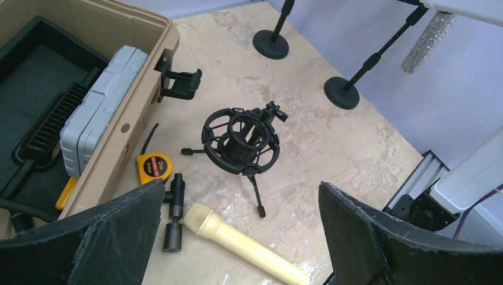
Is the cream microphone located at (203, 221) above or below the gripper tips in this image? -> below
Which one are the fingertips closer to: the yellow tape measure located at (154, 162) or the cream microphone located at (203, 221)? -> the cream microphone
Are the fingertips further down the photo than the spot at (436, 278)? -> no
